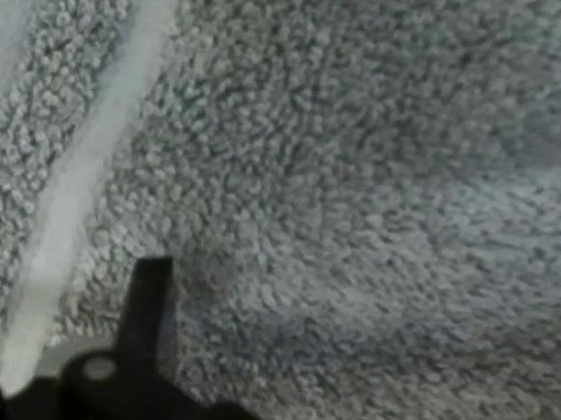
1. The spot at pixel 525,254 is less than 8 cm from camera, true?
No.
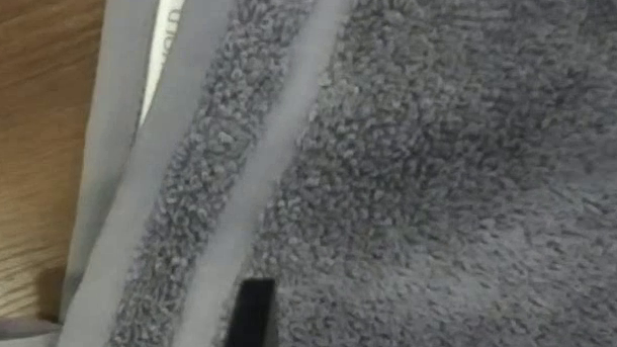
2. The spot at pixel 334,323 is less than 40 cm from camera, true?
Yes.
